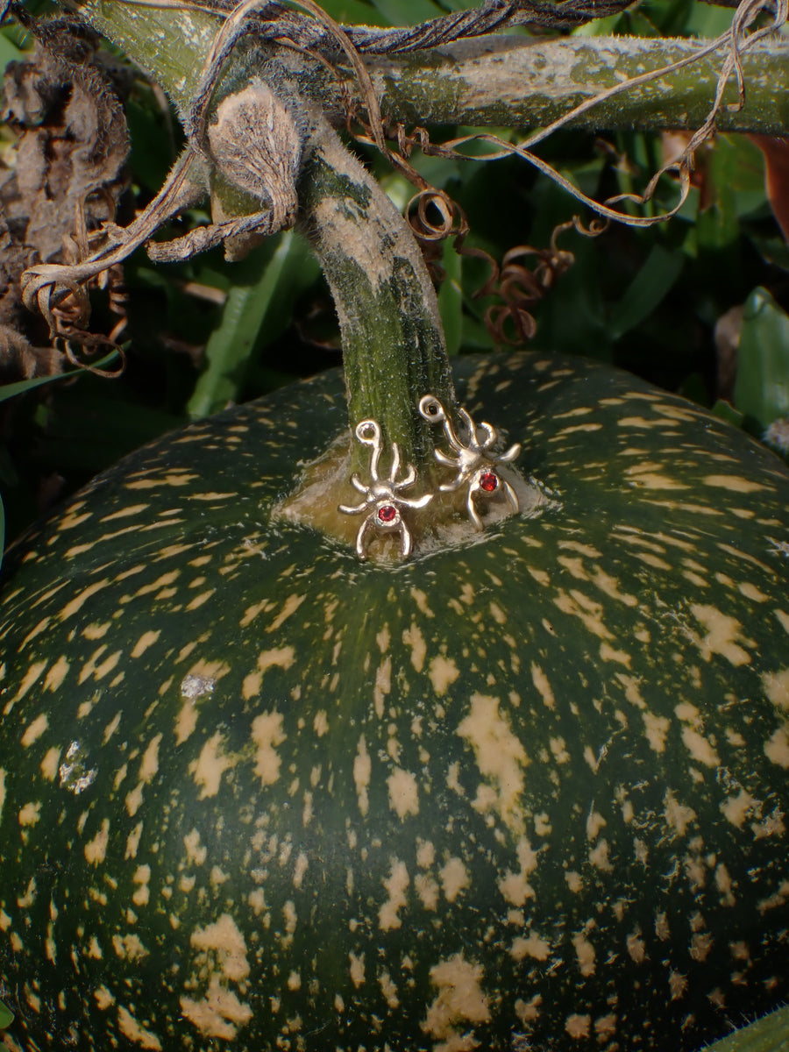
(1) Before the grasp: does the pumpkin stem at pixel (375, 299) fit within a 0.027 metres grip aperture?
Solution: yes
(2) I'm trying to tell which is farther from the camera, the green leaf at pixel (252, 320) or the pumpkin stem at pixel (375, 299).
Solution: the green leaf
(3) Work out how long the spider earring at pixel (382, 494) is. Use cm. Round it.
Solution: 2 centimetres
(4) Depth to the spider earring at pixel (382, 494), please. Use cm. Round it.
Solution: 23 centimetres
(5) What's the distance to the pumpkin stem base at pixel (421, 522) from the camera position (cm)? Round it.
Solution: 24 centimetres
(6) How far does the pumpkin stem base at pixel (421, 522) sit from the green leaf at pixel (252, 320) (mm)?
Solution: 103 millimetres
